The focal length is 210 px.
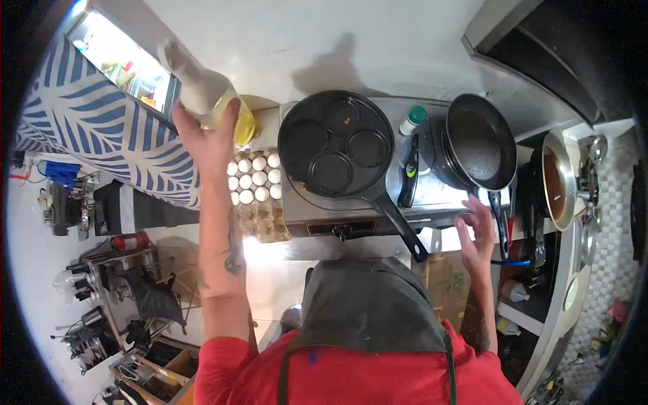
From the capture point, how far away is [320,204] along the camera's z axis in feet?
1.59

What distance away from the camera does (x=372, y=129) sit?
1.550ft

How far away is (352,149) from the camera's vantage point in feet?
1.55

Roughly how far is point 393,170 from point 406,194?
0.07 meters

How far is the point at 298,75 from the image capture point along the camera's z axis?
0.49 m

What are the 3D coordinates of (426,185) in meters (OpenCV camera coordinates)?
(0.257, -0.069, 0.500)

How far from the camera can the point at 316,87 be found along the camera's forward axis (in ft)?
1.84

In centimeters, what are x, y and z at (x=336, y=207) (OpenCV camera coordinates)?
(1.9, -1.0, 47.9)

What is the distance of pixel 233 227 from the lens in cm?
31.6

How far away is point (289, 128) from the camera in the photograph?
46.5 centimetres

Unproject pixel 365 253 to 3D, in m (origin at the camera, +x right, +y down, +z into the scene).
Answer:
(0.126, 0.139, 0.680)

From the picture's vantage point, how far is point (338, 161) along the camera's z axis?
47.3 centimetres

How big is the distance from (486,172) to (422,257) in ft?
1.10

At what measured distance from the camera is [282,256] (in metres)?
1.35
